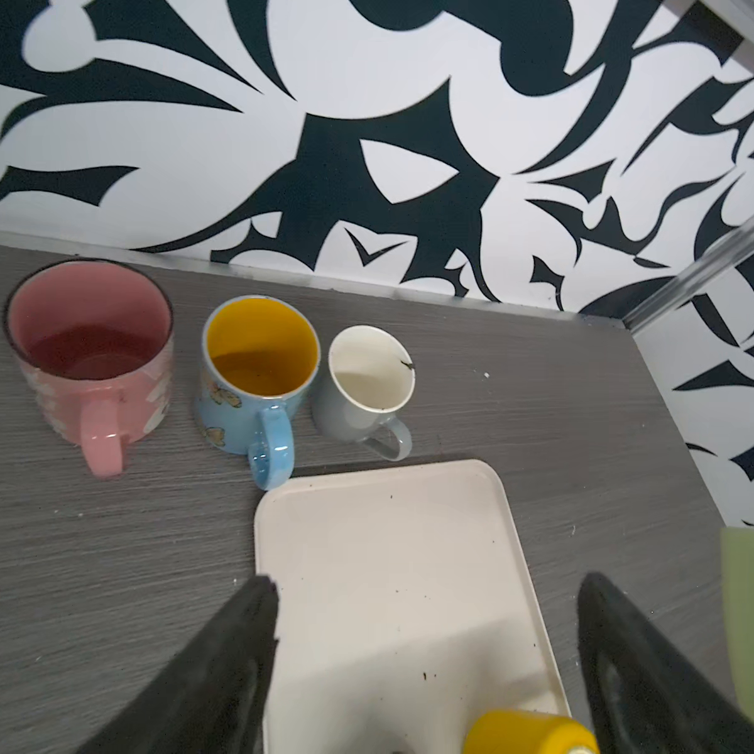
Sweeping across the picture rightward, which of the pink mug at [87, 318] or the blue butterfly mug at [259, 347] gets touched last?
the blue butterfly mug

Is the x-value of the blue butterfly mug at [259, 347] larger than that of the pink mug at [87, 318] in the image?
yes

